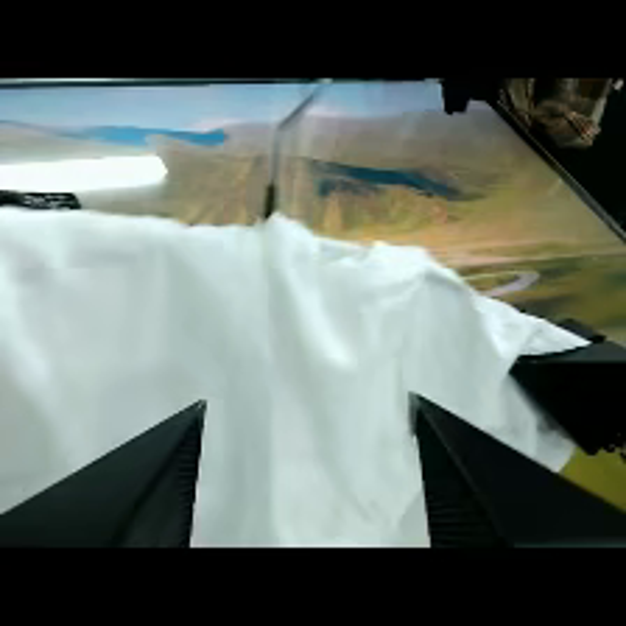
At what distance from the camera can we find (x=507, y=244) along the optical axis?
3.181 feet

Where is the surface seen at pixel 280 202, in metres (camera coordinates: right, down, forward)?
(-0.015, -0.162, 0.896)

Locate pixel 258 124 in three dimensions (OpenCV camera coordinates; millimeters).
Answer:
(-50, -297, 997)

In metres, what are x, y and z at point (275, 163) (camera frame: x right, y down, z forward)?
(-0.024, -0.226, 0.943)

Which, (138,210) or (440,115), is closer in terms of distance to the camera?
(138,210)

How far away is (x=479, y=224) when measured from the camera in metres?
0.983

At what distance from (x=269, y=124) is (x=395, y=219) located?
0.800ft

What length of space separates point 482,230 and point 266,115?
0.364m

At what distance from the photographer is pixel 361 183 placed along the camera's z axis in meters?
0.973

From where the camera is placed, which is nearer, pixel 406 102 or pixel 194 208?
pixel 194 208

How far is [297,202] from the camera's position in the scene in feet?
2.973

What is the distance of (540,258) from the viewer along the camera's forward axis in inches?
38.29

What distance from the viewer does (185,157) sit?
35.33 inches

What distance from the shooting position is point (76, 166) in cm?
83.0

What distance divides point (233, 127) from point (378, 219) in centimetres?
25.3

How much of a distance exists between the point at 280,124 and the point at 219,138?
11.4 cm

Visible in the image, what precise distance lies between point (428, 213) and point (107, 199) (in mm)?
448

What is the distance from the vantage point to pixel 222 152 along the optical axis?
0.928 meters

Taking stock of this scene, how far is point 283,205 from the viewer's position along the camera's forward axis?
893 millimetres

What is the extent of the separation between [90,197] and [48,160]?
0.078 m
